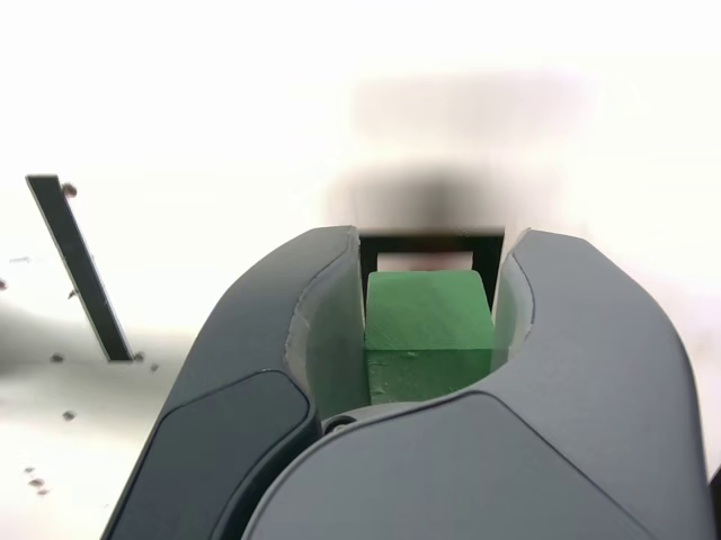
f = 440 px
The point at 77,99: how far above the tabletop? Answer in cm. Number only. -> 0.0
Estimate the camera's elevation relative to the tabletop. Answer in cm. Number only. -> 24.6
